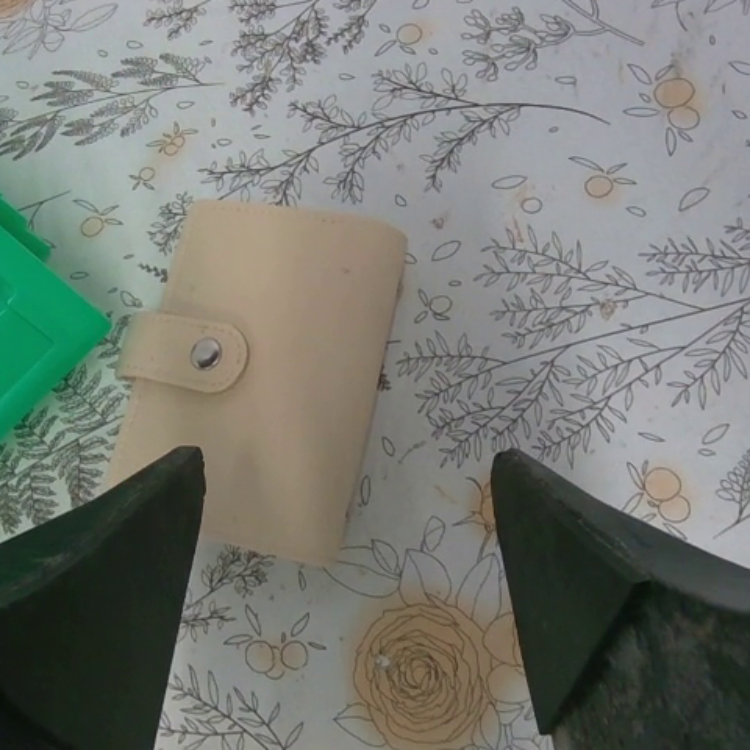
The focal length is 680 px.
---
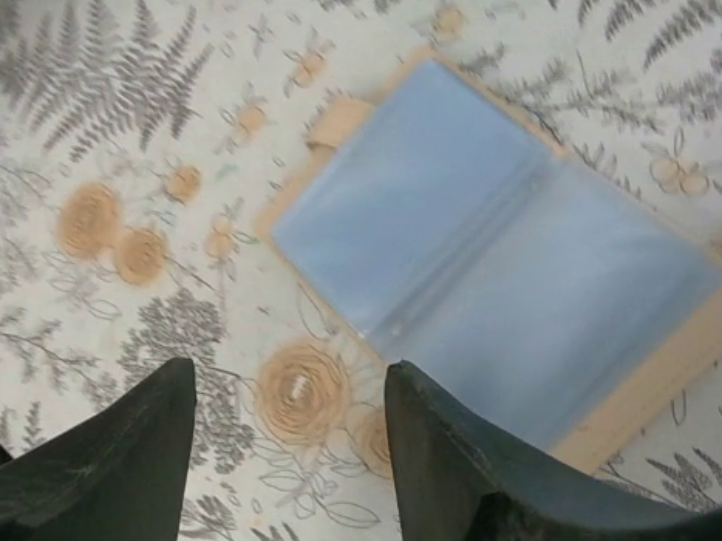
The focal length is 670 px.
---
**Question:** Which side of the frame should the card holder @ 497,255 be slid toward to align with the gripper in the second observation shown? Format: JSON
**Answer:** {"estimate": "left"}

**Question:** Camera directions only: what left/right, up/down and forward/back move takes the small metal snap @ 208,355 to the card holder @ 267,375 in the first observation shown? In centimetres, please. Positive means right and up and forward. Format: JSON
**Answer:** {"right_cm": 1.8, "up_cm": -0.6, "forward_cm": 0.0}

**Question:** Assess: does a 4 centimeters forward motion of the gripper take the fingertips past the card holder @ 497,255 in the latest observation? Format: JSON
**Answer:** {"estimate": false}

